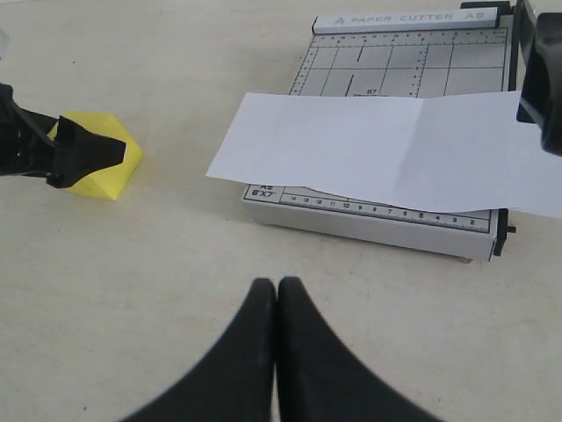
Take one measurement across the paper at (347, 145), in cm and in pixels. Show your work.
Physical span ≈ 24.1 cm
Edge pixels: (224, 140), (550, 155)
Apparent span = √((550 − 224)² + (155 − 140)²) = 326 px
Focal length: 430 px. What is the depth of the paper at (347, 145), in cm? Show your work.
Depth = focal length × physical span ÷ apparent span = 430 × 24.1 ÷ 326 = 31.8 cm
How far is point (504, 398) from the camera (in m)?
0.245
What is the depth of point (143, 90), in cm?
53.1
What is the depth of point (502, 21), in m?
0.370
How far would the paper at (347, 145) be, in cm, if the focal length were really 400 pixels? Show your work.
Depth = focal length × physical span ÷ apparent span = 400 × 24.1 ÷ 326 = 29.6 cm
